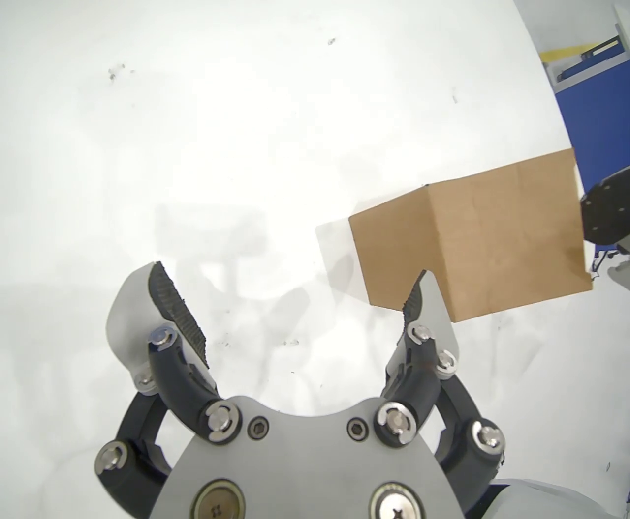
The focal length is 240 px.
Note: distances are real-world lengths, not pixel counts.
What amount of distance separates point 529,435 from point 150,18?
2.073 ft

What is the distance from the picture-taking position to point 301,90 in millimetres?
189

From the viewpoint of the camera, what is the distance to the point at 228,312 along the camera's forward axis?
162 millimetres

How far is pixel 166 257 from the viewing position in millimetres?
148

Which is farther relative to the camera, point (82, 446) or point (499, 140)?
point (499, 140)

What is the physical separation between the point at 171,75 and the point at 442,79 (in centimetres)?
28.2

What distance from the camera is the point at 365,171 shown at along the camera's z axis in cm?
21.0

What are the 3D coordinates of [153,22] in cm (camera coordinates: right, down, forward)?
(-10.7, -16.9, 14.7)

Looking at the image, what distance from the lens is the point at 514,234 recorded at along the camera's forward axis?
125mm

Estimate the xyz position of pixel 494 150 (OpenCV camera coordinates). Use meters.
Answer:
(0.242, -0.148, 0.288)

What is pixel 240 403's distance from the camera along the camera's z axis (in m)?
0.06

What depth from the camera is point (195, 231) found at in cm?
15.6

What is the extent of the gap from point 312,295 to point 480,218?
0.394ft

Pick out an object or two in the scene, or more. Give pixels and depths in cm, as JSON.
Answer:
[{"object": "carton", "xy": [471, 249], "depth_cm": 12.9}]

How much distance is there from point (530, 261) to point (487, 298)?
32 millimetres

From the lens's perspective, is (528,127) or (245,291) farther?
(528,127)

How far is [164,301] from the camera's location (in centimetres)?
8.5

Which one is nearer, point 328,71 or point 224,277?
point 224,277
